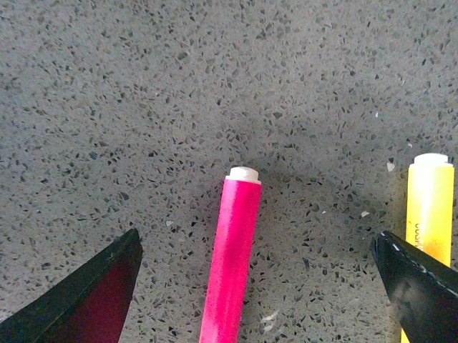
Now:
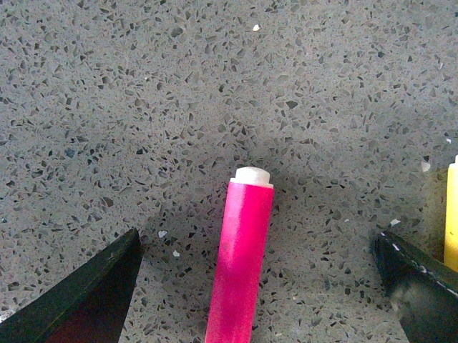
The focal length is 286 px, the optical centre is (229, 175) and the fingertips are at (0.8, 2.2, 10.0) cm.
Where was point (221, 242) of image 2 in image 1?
[217, 230]
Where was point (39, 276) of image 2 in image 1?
[66, 258]
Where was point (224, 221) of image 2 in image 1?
[220, 212]
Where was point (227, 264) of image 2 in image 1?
[222, 249]
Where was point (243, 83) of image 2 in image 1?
[237, 97]
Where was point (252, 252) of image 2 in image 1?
[243, 239]
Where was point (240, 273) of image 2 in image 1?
[232, 258]
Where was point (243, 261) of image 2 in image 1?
[235, 247]
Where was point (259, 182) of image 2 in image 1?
[248, 179]
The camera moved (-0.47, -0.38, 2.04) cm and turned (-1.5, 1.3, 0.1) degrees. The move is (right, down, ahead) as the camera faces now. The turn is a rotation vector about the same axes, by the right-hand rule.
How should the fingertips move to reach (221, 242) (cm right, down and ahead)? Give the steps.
Match in image 1: (217, 230)
Lens distortion: small
Without the rotation = (217, 230) rotated by (1.5, -1.3, -0.1) degrees = (211, 222)
Disparity in y = 222 - 242 = -20 px
Pixels from centre = 222 - 175 = 47 px
Depth = (focal length * move down - pixels from centre * move ahead) / disparity = (286 * (-0.38) - 47 * 2.04) / (-20) = (-108.68 - 95.88) / (-20) = -204.56 / (-20) = 10.2 cm
Right of the camera = (x - centre x) * depth / focal length = (221 - 229) * 10.2 / 286 = -0.3 cm
Down from the camera = (y - centre y) * depth / focal length = (242 - 175) * 10.2 / 286 = 2.4 cm
Offset = (right, down, depth) - fingertips = (-0.3, 2.4, 10.2) - (0.8, 2.2, 10.0) = (-1.1, 0.2, 0.2) cm
Would the fingertips close on that exact spot? yes
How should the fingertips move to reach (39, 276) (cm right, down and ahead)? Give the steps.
Match in image 1: (66, 258)
Lens distortion: small
Without the rotation = (66, 258) rotated by (1.5, -1.3, -0.1) degrees = (59, 251)
Disparity in y = 251 - 276 = -25 px
Pixels from centre = 251 - 175 = 76 px
Depth = (focal length * move down - pixels from centre * move ahead) / disparity = (286 * (-0.38) - 76 * 2.04) / (-25) = (-108.68 - 155.04) / (-25) = -263.72 / (-25) = 10.5 cm
Right of the camera ~ -7.1 cm
Down from the camera ~ 3.8 cm
Offset = (right, down, depth) - fingertips = (-7.1, 3.8, 10.5) - (0.8, 2.2, 10.0) = (-7.9, 1.6, 0.5) cm
Would the fingertips close on that exact spot? no
